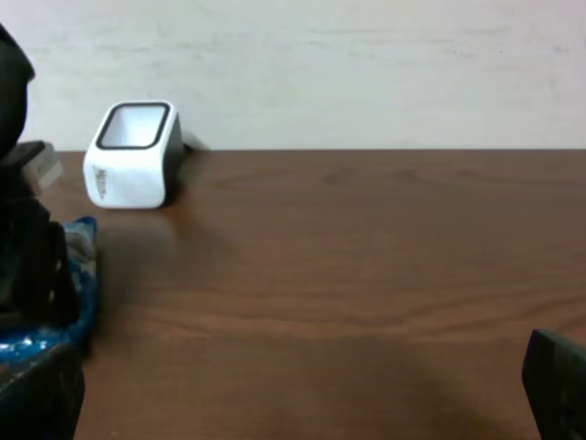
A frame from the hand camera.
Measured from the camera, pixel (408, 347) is 12.1 inches away.
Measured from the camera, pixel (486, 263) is 15.1 inches away.
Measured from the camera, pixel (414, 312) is 13.2 inches away.
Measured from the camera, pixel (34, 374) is 3.1 inches away.
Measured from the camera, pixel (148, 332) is 12.9 inches away.
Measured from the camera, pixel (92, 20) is 21.1 inches away.
